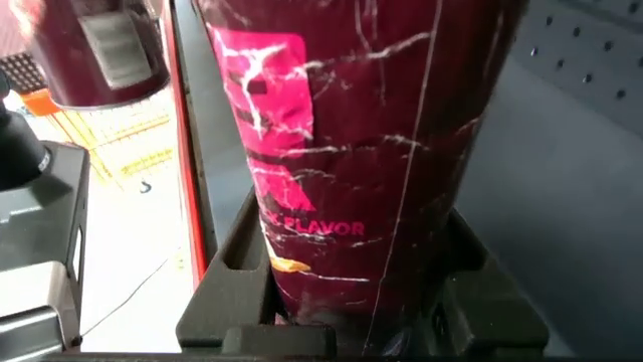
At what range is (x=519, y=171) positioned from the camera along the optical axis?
0.23m

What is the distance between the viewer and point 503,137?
0.834ft

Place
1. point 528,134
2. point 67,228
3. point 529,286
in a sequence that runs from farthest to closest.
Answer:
point 67,228
point 528,134
point 529,286

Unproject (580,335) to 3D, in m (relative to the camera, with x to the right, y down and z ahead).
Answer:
(0.127, 0.075, 0.157)

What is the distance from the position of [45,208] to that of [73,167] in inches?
2.67

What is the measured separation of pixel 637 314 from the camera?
6.31 inches

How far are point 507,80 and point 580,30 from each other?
0.06 m

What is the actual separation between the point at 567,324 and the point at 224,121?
277 mm

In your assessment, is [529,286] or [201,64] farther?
[201,64]

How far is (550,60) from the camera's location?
0.28 m

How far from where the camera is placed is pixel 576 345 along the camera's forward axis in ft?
0.51

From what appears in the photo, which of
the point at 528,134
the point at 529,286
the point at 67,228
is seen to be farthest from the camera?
the point at 67,228

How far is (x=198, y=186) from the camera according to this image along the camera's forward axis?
0.24 meters

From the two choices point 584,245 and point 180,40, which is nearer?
point 584,245

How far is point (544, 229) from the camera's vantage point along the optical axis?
0.20 m

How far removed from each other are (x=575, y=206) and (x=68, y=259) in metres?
0.43

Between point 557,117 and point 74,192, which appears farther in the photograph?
point 74,192

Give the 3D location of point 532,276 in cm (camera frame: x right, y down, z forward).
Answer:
(11.9, 5.3, 17.9)

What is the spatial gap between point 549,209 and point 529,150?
5.5 cm

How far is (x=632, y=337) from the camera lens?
0.15 m

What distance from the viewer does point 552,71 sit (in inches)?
10.84

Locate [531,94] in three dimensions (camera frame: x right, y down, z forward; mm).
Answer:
(186, -75, 282)

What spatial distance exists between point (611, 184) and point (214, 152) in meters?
0.28
